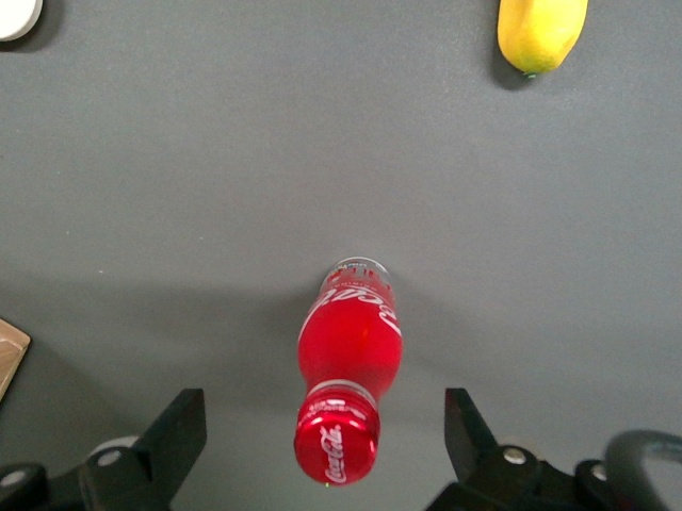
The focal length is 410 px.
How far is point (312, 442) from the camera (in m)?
0.125
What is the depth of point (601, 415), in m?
0.317
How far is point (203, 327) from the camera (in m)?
0.319
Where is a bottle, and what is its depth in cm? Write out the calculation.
Pixel: (348, 340)
Opposite edges: (300, 369), (395, 373)
Size in the image = √((395 − 300)² + (373 − 369)²) = 95 px
Actual size ≈ 4.1 cm
Depth = focal length × actual size ÷ size in the image = 410 × 4.1 ÷ 95 = 17.7 cm
